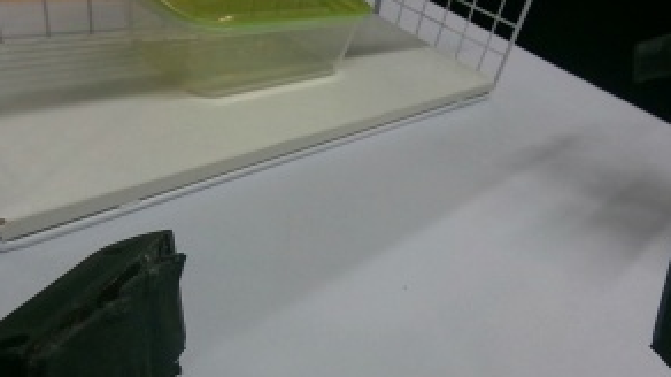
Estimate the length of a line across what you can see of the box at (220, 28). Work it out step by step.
Actual span ≈ 14.2 cm
Endpoints: (134, 28), (355, 28)
Apparent span = 355 - 134 = 221 px
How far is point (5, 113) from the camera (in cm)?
24.2
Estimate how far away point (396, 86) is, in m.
0.388
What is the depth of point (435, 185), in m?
0.321
